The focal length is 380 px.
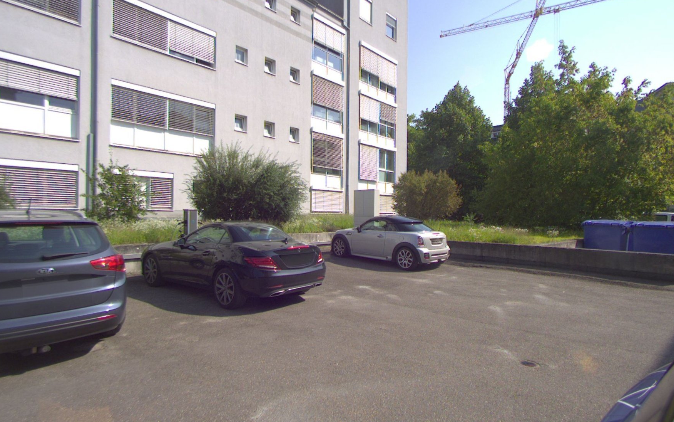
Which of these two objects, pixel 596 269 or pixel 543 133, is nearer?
pixel 596 269

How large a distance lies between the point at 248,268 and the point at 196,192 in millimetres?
6754

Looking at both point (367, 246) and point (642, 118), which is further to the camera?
point (642, 118)

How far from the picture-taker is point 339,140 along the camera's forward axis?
76.4 feet

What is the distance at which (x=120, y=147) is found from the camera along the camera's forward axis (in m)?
13.5

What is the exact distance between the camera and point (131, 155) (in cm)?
1384

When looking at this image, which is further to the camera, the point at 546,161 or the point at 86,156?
the point at 546,161

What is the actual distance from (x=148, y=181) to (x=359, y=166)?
43.5 ft

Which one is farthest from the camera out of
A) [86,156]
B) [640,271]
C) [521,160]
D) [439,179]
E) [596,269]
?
[439,179]

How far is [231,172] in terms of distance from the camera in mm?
12202

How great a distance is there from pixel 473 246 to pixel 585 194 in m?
8.90

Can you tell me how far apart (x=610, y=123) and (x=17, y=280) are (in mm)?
18920

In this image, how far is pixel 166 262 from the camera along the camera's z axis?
275 inches

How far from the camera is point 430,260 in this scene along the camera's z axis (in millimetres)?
10080

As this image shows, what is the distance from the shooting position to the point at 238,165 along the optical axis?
39.7 feet

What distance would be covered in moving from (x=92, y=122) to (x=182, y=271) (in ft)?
30.2

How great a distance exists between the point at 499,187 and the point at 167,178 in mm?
15057

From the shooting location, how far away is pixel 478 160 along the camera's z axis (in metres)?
35.9

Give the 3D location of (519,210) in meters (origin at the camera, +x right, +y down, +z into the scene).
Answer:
(8.73, -0.03, 18.65)

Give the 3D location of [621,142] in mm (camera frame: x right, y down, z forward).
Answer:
(11244, -2622, 15523)

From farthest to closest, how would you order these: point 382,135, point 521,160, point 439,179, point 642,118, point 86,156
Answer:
point 382,135 > point 439,179 > point 521,160 > point 642,118 > point 86,156

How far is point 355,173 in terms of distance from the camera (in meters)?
23.9

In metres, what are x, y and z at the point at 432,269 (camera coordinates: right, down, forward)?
(2.49, 1.47, 10.10)
